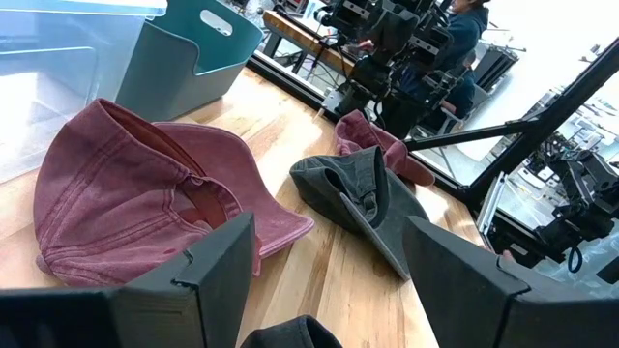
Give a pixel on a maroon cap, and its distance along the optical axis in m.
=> x=146, y=194, 0.268 meters
